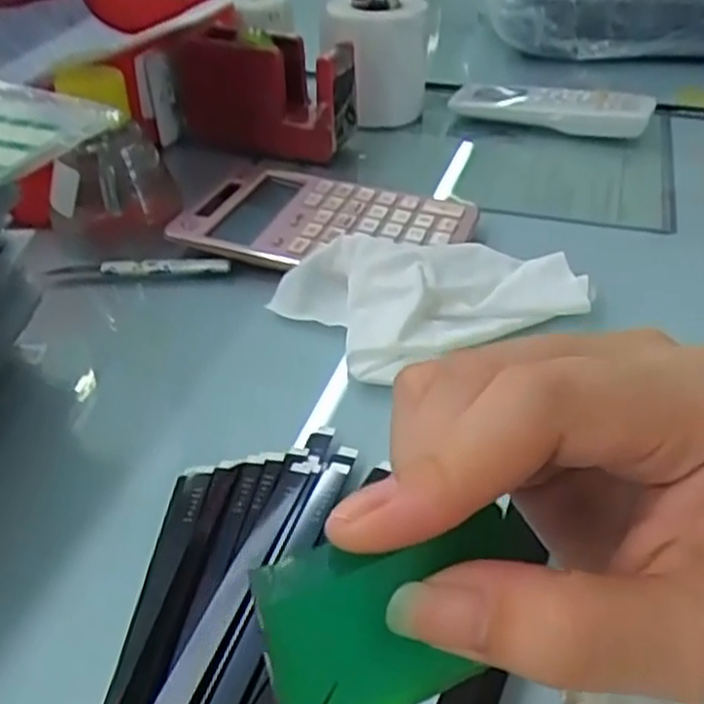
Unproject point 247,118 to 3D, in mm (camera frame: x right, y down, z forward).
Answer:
(-81, -181, 581)

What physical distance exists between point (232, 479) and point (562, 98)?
0.437 metres

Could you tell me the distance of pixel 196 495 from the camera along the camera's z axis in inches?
12.13

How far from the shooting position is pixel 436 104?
0.690m

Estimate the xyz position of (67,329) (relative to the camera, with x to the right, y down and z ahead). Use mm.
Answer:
(-198, -16, 523)

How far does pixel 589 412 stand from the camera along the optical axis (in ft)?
0.456

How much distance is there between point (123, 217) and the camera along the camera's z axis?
48.6 centimetres

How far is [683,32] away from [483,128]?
0.832 feet

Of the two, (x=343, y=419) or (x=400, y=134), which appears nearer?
(x=343, y=419)

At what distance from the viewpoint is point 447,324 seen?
0.396m

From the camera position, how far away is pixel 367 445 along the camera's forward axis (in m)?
0.337

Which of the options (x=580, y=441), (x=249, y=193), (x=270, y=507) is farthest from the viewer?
(x=249, y=193)

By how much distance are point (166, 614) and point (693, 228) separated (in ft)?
2.184

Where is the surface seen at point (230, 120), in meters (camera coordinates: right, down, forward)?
(-0.095, -0.182, 0.588)

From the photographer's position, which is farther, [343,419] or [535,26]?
[535,26]

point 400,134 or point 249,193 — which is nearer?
point 249,193

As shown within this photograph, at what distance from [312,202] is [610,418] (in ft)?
1.226

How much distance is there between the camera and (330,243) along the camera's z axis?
1.457 feet

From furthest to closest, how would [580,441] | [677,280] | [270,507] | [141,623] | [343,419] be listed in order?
[677,280], [343,419], [270,507], [141,623], [580,441]

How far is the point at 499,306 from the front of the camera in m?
0.401

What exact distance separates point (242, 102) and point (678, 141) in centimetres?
37.0

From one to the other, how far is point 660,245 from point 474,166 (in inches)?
10.38

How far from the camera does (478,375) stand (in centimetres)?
15.0
